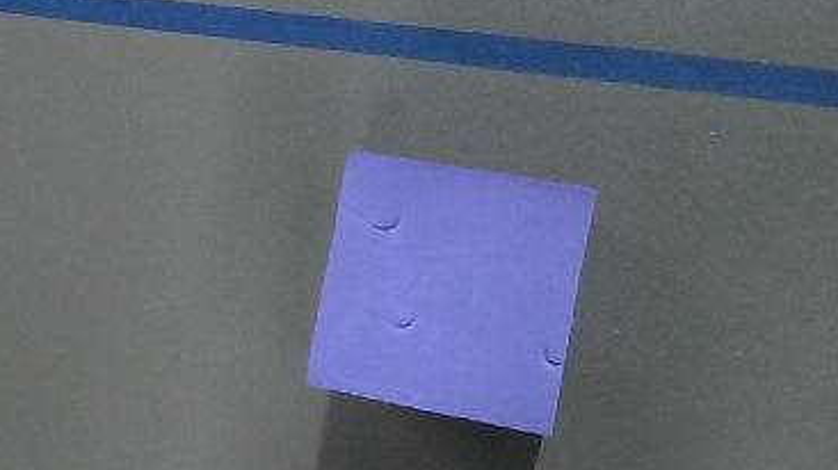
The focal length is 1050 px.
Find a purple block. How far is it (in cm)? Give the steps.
Location: (446, 311)
Edges: (327, 266), (571, 312)
Span in pixels = √((571 − 327)² + (312 − 266)²) = 248 px
Actual span ≈ 6.0 cm
Depth = focal length × actual span / span in pixels = 1050 × 6.0 / 248 = 25.4 cm
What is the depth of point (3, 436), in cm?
35.0
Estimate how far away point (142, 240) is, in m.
0.339
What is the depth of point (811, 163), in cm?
29.1
